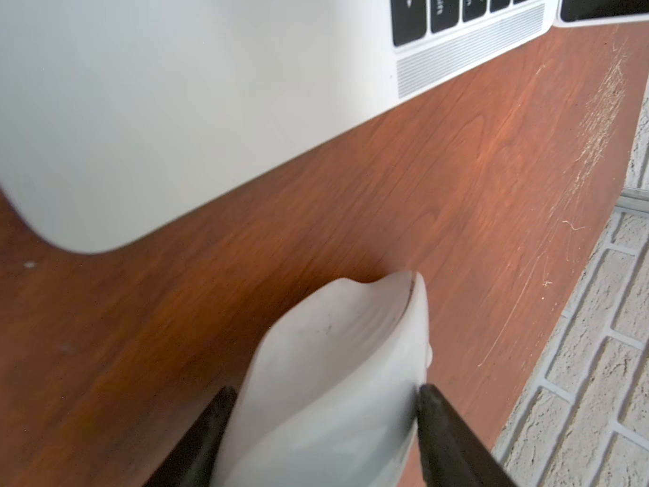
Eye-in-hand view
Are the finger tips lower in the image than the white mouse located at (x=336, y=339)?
yes
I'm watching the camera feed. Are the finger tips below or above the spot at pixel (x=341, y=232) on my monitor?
below
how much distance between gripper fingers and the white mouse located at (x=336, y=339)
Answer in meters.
0.023 m
